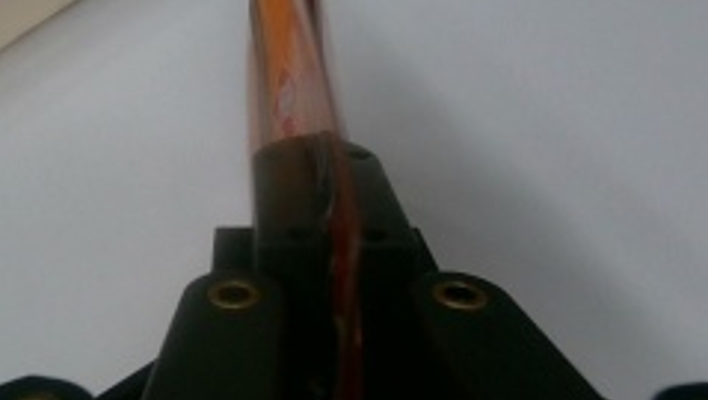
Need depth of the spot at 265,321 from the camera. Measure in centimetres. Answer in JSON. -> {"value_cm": 7.1}
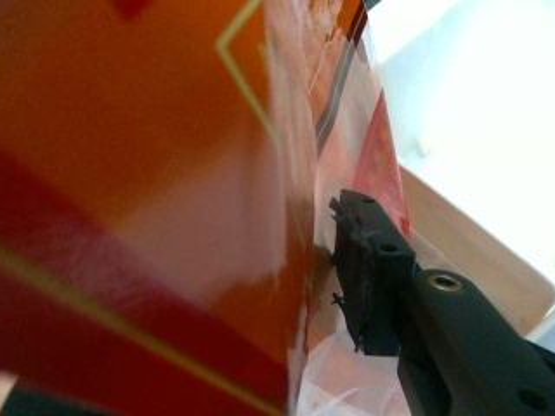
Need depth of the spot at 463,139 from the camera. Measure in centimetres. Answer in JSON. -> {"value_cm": 26.4}
